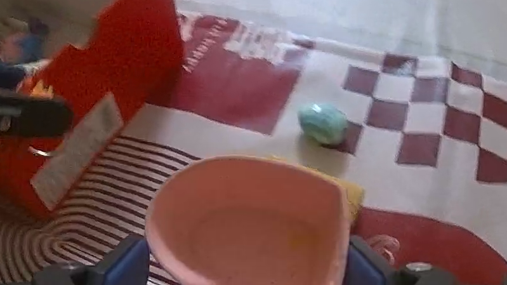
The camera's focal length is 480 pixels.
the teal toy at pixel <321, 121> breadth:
4 cm
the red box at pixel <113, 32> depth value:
34 cm
